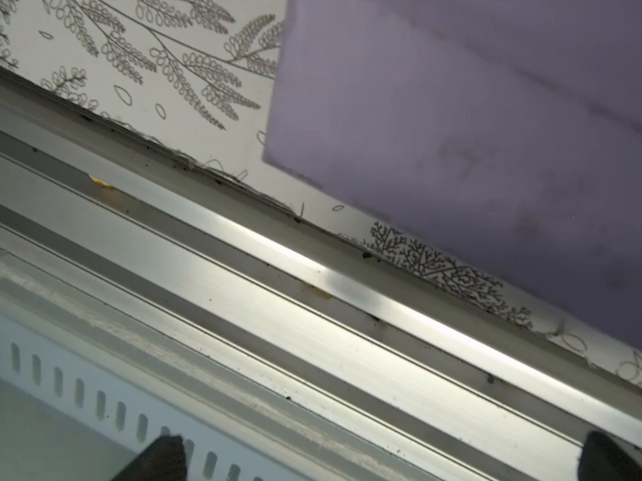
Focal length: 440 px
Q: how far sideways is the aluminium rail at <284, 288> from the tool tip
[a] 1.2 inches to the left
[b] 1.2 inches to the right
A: a
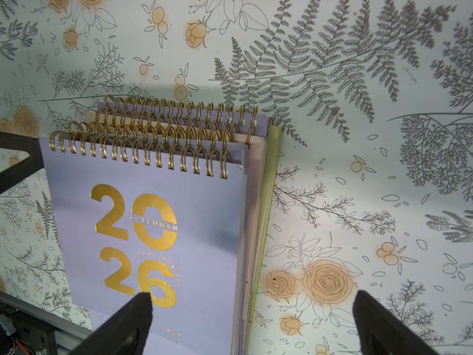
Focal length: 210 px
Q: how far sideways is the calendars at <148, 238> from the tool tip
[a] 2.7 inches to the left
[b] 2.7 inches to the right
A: a
